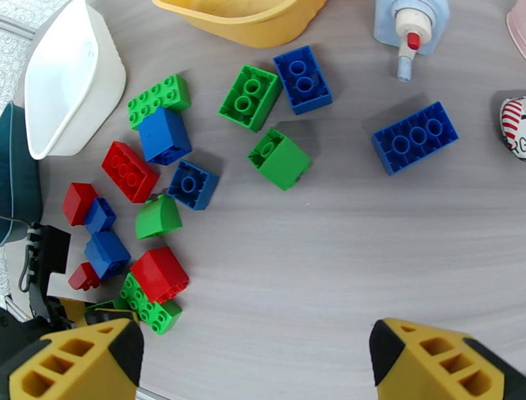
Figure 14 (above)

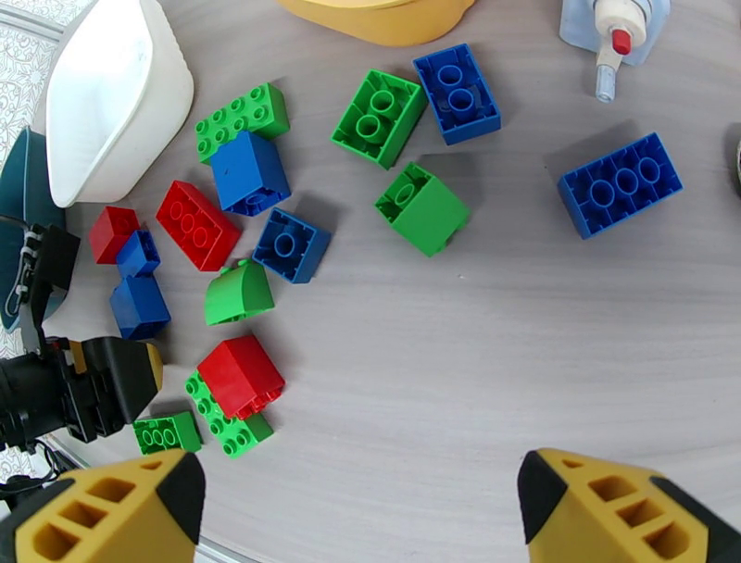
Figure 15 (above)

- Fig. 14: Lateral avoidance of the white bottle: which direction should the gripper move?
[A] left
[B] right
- A
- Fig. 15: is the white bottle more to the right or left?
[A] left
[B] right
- B
